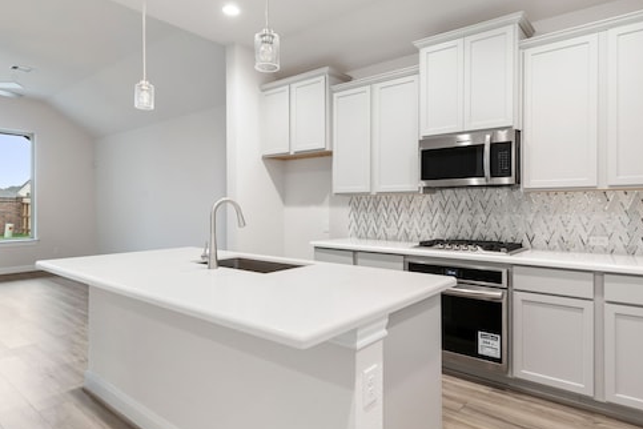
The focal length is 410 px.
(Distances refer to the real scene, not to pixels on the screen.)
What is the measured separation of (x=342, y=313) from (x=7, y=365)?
3287mm

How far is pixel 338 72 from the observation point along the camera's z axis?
13.7 ft

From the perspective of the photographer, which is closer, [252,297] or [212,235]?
[252,297]

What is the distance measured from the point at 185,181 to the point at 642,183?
5577mm

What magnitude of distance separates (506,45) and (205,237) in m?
4.67

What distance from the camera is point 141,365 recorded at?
2.28m

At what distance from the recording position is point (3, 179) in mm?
7436

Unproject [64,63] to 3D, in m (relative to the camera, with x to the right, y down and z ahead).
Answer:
(-3.55, -2.08, 5.59)

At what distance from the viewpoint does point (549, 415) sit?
95.3 inches

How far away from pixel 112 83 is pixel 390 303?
618cm

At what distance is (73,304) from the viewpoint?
507 cm

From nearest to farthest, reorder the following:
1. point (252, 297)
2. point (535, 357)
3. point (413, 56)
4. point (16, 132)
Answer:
point (252, 297), point (535, 357), point (413, 56), point (16, 132)

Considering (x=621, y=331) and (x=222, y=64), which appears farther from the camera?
(x=222, y=64)

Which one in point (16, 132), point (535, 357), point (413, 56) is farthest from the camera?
point (16, 132)

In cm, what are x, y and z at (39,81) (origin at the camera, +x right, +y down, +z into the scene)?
(-448, -210, 643)

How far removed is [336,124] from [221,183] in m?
2.36

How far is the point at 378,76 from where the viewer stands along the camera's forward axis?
364cm

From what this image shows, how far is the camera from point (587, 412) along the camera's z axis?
2.45m

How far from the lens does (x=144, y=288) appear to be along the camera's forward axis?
170cm

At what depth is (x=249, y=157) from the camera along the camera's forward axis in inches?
169

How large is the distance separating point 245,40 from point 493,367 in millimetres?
3602

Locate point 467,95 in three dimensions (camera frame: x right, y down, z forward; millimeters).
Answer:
(1096, -891, 3055)

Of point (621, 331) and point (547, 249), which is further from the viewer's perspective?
point (547, 249)
